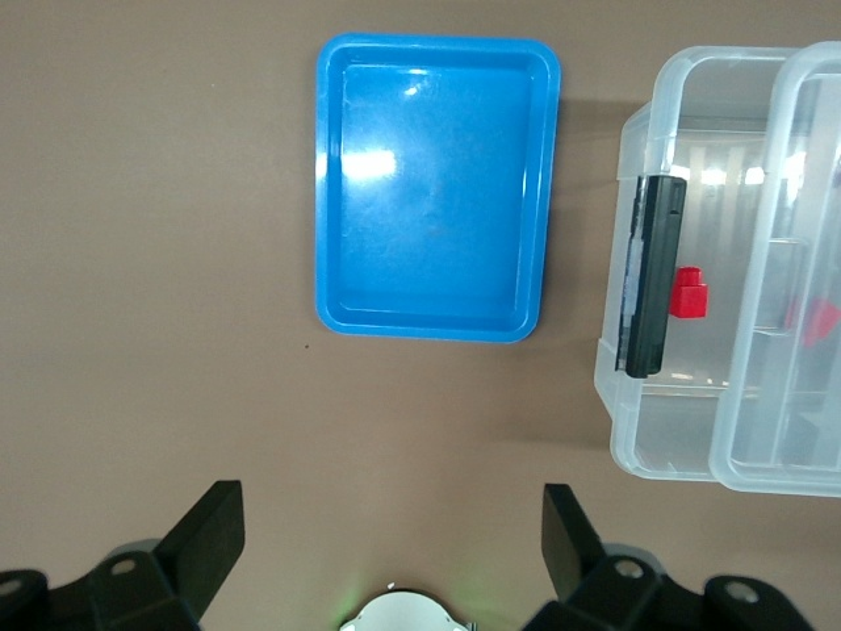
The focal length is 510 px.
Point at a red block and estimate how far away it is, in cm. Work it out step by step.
Position in the image: (686, 291)
Edge pixels: (687, 318), (692, 267)
Apparent size = √((692 − 687)² + (318 − 267)²) = 51 px
Physical size ≈ 6.0 cm
Distance = focal length × physical size ÷ apparent size = 510 × 6.0 ÷ 51 = 60.0 cm
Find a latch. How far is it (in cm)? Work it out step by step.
Position in the image: (652, 275)
Edge pixels: (636, 378), (662, 175)
Apparent size = √((662 − 636)² + (378 − 175)²) = 205 px
Physical size ≈ 17.8 cm
Distance = focal length × physical size ÷ apparent size = 510 × 17.8 ÷ 205 = 44.3 cm
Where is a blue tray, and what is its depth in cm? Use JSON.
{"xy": [439, 196], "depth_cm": 59.8}
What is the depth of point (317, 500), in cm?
69.2
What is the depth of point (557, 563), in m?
0.13
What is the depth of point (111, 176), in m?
0.60
